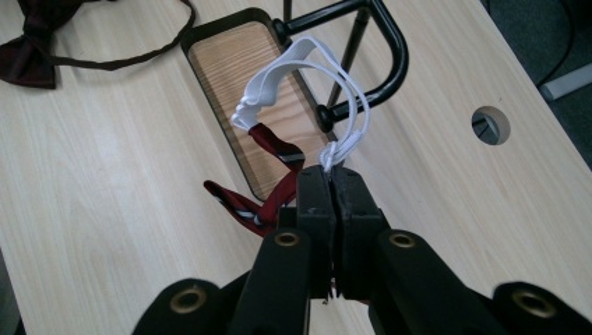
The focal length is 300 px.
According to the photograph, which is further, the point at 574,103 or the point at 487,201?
the point at 574,103

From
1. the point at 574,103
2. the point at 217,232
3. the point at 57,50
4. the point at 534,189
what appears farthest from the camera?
the point at 574,103

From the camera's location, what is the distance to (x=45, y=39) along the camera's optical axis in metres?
0.312

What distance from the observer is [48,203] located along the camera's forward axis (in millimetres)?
291

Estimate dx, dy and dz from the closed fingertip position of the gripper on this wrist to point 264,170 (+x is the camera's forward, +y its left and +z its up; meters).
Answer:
(0.198, 0.040, 0.003)

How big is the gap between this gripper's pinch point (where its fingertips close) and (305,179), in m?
0.012

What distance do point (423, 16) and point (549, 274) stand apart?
331 mm

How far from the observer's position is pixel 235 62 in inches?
13.05

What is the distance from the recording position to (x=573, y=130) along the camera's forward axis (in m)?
1.229

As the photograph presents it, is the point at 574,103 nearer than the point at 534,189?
No

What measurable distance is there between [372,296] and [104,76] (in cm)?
35.8

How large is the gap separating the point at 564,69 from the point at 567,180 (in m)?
1.351

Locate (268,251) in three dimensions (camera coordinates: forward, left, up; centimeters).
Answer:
(6.6, 0.6, -1.8)

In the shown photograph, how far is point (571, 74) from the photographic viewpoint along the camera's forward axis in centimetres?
124.8

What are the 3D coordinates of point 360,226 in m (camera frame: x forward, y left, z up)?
(0.075, -0.016, -0.015)

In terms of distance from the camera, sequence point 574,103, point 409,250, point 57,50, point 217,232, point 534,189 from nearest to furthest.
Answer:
point 409,250 → point 217,232 → point 57,50 → point 534,189 → point 574,103

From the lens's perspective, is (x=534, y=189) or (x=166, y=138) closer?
(x=166, y=138)

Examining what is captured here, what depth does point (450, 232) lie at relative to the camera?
0.325 metres

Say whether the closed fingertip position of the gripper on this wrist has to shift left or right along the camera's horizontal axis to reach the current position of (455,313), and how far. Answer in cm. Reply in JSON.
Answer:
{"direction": "right", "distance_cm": 1.8}

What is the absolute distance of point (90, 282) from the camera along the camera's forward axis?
0.280 metres

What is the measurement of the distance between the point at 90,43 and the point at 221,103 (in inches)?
6.34

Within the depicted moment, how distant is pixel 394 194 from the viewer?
12.95 inches

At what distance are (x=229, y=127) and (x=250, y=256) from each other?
0.132 meters

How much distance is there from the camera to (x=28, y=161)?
297 mm

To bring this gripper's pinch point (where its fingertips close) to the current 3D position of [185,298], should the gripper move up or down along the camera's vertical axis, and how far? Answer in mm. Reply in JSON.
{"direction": "down", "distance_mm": 18}

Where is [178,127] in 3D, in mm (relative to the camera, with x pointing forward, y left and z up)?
(319, 124, 42)

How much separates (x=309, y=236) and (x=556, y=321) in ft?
0.152
